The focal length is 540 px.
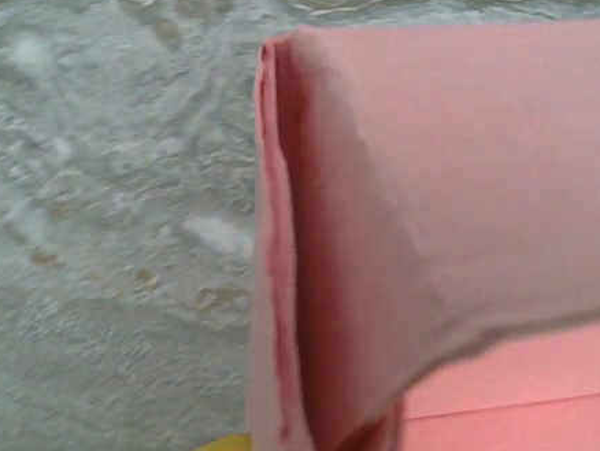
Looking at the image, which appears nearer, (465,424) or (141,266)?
(465,424)

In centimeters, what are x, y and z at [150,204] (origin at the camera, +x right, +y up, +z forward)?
(-5.5, 0.8, 19.6)

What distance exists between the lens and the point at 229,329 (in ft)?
0.597

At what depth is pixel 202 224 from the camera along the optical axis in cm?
19.8

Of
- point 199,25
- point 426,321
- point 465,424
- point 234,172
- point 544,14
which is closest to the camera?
point 426,321

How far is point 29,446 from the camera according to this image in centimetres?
15.0

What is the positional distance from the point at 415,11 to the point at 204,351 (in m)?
0.201

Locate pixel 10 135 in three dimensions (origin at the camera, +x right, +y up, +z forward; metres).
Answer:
(-0.108, 0.034, 0.195)

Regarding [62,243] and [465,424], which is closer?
[465,424]

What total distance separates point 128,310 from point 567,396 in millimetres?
132

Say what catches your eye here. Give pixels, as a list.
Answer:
- paper box (473, 185)

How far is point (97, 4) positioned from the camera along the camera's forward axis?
23.4cm

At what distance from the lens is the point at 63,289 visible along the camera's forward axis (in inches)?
6.85

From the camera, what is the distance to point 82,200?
0.625 ft

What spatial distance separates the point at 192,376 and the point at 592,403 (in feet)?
0.374

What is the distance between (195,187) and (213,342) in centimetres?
6.1

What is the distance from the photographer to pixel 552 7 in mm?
307

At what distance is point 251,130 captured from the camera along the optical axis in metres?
0.222
